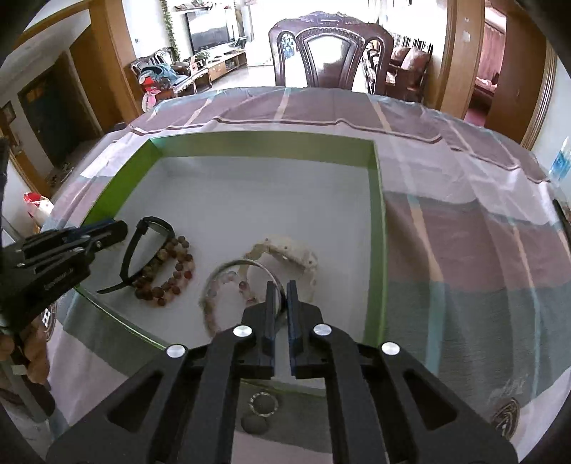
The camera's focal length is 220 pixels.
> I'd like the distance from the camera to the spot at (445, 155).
Close to 273 millimeters.
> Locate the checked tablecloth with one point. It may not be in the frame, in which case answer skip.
(464, 250)
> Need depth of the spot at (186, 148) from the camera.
241 millimeters, roughly.
